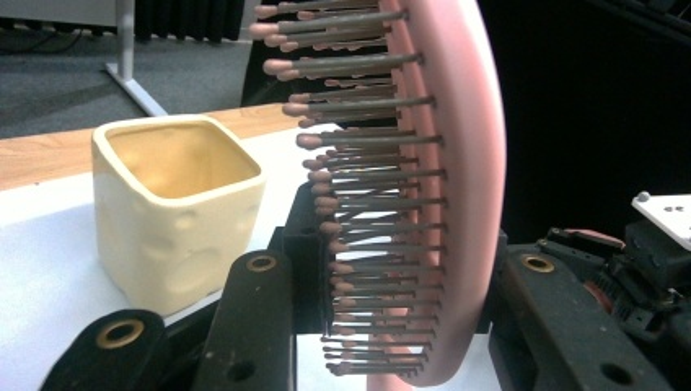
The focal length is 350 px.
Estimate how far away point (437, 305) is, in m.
0.076
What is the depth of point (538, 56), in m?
0.852
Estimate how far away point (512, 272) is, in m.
0.071
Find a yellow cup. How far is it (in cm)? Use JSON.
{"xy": [176, 209], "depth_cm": 18.3}
